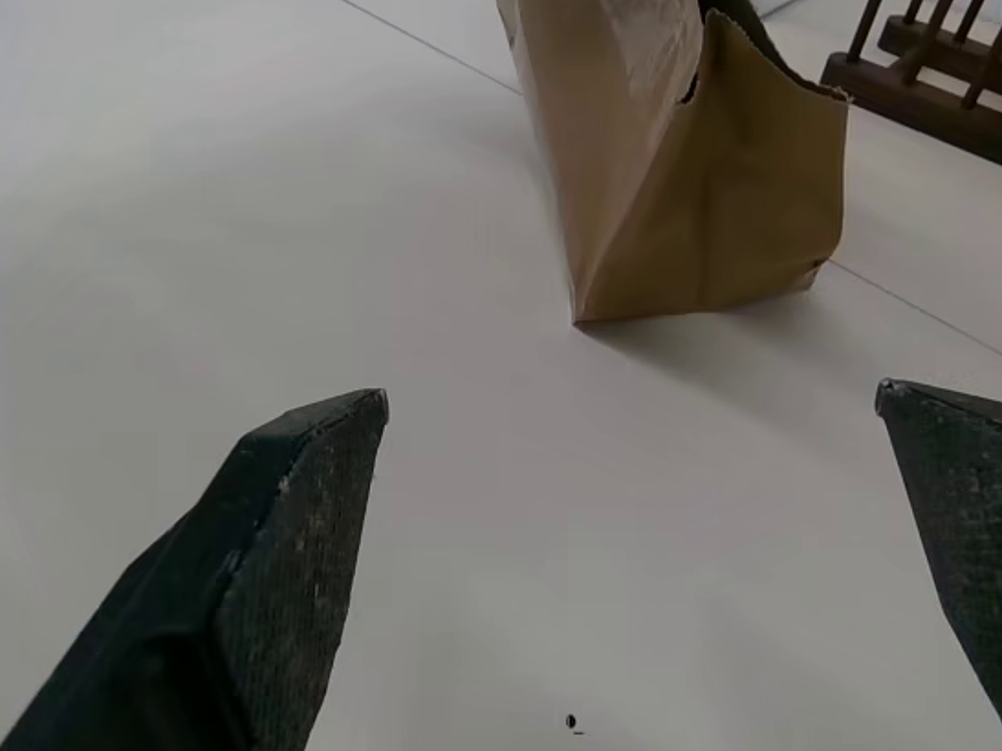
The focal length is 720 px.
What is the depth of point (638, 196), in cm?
23.2
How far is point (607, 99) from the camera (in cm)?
23.5
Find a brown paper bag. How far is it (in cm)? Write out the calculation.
Position in the image: (697, 184)
Edges: (534, 125), (784, 64)
Apparent span = sqrt((784 - 534)^2 + (125 - 64)^2) = 257 px
Physical span: about 8.5 cm
Depth = focal length * physical span / apparent span = 720 * 8.5 / 257 = 23.8 cm
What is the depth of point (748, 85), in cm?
21.7
